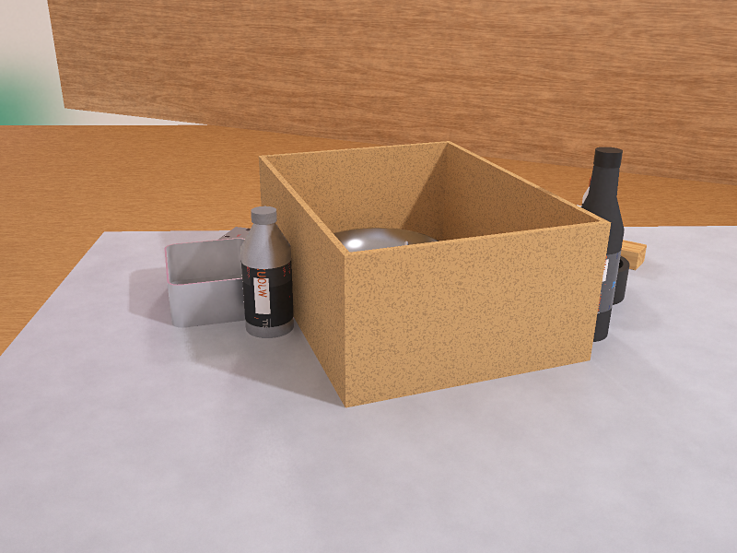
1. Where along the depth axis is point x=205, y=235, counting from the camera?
1.209 metres
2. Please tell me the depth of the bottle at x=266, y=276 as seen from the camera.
0.849 metres
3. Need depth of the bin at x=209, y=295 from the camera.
0.898 metres
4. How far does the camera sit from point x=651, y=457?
0.675 metres
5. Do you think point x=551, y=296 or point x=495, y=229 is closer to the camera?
point x=551, y=296
